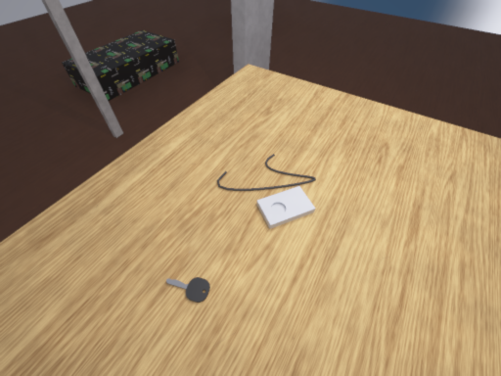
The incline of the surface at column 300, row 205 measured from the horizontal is 0 degrees.
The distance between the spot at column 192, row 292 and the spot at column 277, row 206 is 0.17 m.
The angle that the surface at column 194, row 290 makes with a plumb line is 90 degrees.
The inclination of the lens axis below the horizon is 51 degrees.
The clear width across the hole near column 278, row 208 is 0.02 m.
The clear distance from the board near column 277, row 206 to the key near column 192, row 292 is 0.11 m.
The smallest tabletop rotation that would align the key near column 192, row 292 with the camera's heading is 75 degrees.
